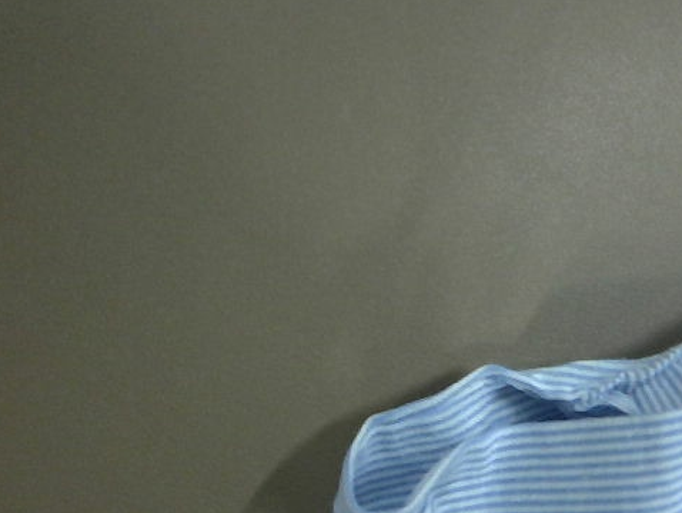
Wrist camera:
Tell me the distance between the camera and the point at 180,342. I need it in m. Leave out the unit.

0.169

I want to know how far the point at 86,7 is from the point at 578,483. I need it in m. Leave out the unit.

0.176

Depth to the point at 214,380, please. I need it in m. Leave out the unit.

0.171

What's the as-the-crow-flies distance from the point at 445,136 to the point at 658,403? I need it in m. Leave out the unit.

0.098

Please determine how far apart the point at 167,49 and the point at 214,380 are. I need it in m. Leave out the unit.

0.084

Find out if the point at 578,483 is farther than 0.3 meters from the camera

no

Depth of the point at 167,49 from the viewer? I need it in m. Leave out the unit.

0.168

